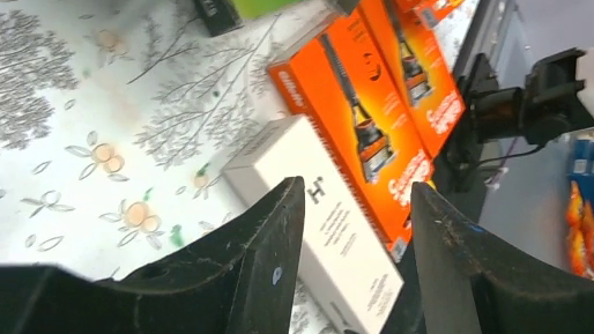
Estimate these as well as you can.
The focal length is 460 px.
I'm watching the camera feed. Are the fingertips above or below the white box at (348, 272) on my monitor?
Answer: In the picture, the fingertips are above the white box at (348, 272).
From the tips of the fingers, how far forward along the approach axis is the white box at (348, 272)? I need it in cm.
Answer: About 4.6 centimetres along the axis.
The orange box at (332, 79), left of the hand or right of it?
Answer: I'm going with left.
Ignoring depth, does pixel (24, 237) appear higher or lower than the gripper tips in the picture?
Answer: In the picture, pixel (24, 237) appears lower than the gripper tips.
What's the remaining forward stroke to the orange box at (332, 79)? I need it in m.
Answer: Approx. 0.170 metres.
